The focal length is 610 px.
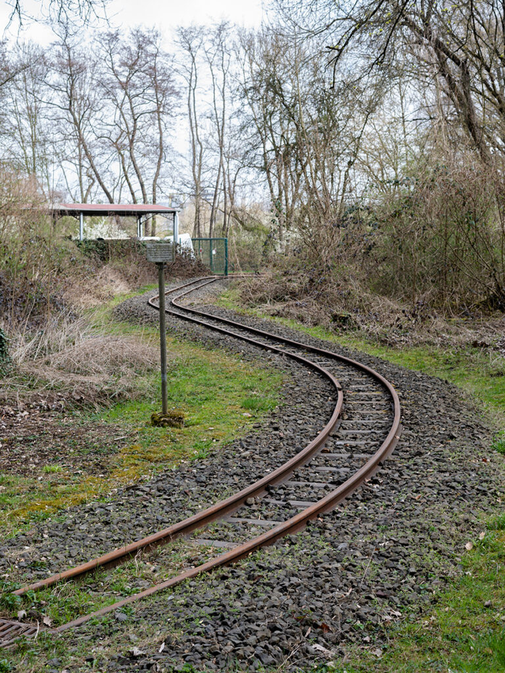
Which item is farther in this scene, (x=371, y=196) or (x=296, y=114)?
(x=296, y=114)

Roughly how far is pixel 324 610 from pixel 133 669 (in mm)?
1255

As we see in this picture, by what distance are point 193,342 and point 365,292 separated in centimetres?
545

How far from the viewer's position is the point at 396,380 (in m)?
10.4

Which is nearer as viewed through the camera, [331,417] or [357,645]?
[357,645]

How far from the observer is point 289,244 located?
2103 cm

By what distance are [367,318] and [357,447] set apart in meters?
8.54

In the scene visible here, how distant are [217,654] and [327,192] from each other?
1672cm

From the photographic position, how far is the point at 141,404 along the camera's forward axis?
9281 millimetres

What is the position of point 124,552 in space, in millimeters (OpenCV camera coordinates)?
(-965, 1630, 4586)

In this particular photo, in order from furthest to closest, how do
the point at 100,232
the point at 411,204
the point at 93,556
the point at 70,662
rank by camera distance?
the point at 100,232
the point at 411,204
the point at 93,556
the point at 70,662

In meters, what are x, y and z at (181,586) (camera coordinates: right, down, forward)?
(-0.49, 1.73, 4.21)

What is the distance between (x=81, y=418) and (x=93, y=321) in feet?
15.5

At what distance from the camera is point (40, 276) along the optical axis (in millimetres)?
12586

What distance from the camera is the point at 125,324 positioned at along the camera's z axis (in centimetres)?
1608

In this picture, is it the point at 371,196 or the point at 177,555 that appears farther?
the point at 371,196

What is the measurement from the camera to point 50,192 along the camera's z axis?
13.7m

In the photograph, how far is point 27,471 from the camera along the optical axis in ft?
21.3

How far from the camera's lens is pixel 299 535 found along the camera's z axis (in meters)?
5.00

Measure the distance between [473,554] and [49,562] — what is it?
3188 millimetres

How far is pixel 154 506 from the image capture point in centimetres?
555

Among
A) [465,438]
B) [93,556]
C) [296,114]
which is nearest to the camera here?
[93,556]

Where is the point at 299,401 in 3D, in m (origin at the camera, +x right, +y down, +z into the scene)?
(0.71, 0.98, 9.22)
